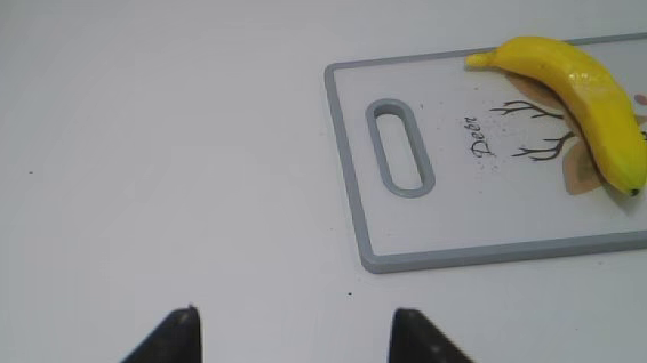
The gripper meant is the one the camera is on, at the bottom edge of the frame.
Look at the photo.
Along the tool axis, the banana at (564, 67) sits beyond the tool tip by 369 mm.
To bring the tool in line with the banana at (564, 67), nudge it right.
